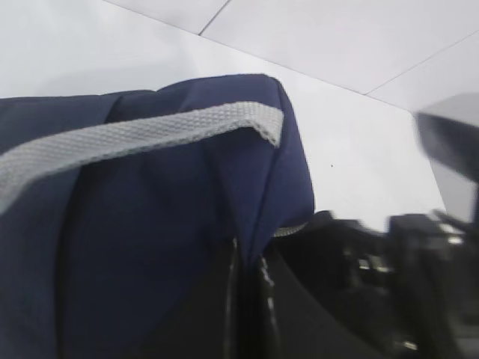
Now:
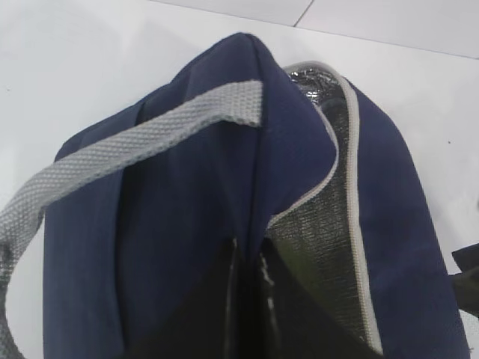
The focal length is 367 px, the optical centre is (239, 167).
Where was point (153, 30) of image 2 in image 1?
[47, 10]
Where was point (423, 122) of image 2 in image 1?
[313, 146]
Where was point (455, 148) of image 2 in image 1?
[337, 173]
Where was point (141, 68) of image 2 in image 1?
[25, 48]
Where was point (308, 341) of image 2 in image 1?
on the gripper
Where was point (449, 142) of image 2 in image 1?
[332, 167]
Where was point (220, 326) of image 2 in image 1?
on the gripper
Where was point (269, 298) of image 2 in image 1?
on the gripper
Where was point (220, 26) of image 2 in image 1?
[125, 21]
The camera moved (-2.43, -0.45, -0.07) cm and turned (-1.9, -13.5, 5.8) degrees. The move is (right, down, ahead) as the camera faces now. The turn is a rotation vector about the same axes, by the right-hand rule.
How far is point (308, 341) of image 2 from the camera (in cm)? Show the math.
In image 1: it moves with the camera, so can't triangulate
Estimated depth ≈ 6.5 cm
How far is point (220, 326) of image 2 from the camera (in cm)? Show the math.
In image 1: it moves with the camera, so can't triangulate
Estimated depth ≈ 7.0 cm
